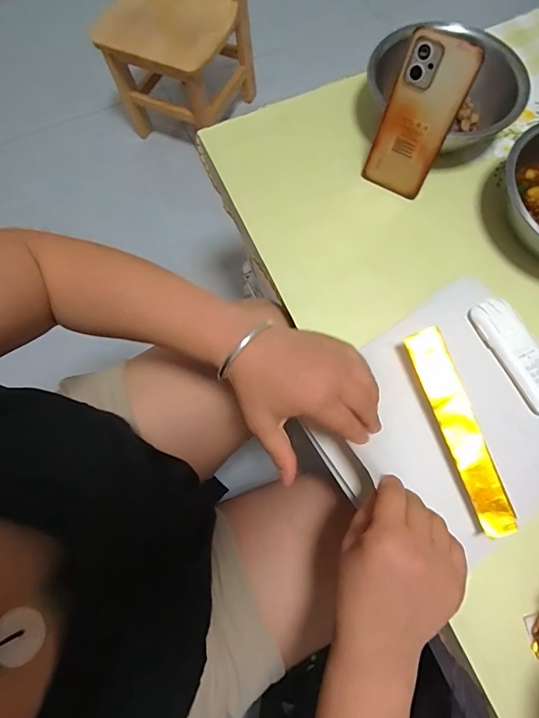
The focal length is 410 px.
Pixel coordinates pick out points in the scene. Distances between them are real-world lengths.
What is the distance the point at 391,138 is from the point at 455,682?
77.6 cm

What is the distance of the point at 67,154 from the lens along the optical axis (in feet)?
4.07

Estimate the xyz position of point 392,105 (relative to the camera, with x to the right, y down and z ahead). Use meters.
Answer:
(0.141, -0.289, 0.434)

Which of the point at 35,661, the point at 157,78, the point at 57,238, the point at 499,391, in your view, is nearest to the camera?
the point at 35,661

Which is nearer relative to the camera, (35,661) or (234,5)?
(35,661)

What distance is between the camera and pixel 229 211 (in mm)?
559

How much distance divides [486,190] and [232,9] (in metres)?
0.84

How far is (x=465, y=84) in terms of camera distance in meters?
0.39

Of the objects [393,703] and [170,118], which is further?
[170,118]

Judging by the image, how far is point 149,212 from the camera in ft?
4.72

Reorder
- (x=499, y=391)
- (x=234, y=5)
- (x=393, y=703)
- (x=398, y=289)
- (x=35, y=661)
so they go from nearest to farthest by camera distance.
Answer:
1. (x=35, y=661)
2. (x=393, y=703)
3. (x=499, y=391)
4. (x=398, y=289)
5. (x=234, y=5)

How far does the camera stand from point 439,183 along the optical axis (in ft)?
1.63

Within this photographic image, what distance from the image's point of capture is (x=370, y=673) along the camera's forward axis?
284mm

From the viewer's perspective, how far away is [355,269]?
1.703 ft

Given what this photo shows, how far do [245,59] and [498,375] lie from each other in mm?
1110

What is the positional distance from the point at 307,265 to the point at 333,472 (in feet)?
0.87

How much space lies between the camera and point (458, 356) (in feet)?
1.41

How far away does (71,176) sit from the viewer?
4.274 ft

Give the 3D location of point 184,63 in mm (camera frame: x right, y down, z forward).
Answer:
(-206, -727, 961)

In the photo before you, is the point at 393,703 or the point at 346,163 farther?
the point at 346,163

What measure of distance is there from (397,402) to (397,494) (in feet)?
0.42

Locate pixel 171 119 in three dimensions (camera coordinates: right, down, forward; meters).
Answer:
(-0.268, -0.662, 1.093)
